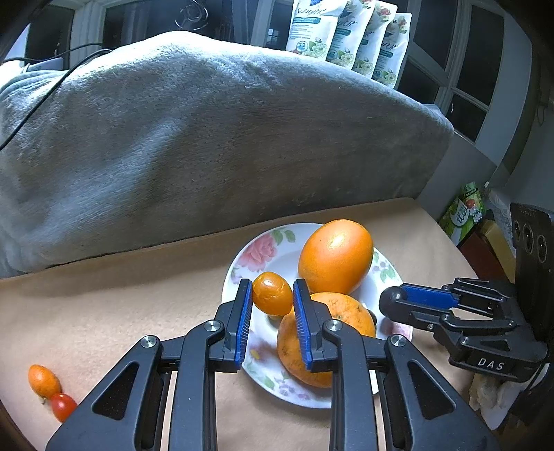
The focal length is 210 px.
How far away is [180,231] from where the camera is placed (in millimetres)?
180

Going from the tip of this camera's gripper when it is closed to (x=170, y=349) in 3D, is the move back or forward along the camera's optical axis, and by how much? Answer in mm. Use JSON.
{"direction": "back", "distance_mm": 65}

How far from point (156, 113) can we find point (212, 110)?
0.039 metres

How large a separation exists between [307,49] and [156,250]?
0.377 m

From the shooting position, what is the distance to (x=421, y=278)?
0.233 metres

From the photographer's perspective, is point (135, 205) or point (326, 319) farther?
point (135, 205)

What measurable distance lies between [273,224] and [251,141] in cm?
10.0

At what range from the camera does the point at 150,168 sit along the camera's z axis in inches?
5.00

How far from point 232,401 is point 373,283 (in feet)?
0.573

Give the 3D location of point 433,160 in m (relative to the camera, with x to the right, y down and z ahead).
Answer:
(0.296, -0.129, 0.294)

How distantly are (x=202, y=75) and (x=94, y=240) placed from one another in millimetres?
157

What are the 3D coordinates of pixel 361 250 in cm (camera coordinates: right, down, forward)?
(7.4, 1.6, 16.6)

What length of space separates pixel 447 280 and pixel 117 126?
1.387ft

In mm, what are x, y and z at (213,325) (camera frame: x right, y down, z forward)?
(-24, 38, 78)

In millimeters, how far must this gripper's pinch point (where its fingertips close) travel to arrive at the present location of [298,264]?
65

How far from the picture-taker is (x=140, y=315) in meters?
0.152

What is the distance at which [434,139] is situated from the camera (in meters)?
0.253

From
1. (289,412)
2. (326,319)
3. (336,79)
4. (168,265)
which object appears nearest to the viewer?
(326,319)

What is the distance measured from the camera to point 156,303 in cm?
16.3

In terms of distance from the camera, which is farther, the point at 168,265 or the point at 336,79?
the point at 168,265

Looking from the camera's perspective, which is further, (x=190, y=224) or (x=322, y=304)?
(x=190, y=224)

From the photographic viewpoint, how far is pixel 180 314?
163 mm

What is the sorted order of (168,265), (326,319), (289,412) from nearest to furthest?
(326,319) → (289,412) → (168,265)

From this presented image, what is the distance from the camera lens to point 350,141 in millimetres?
201

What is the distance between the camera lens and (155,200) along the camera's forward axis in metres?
0.144

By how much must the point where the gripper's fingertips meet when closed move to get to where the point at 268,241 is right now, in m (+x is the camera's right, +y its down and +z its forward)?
(-0.004, -0.024, 0.076)

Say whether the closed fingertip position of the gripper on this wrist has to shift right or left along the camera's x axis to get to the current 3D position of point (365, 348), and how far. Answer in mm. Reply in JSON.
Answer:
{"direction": "right", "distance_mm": 36}
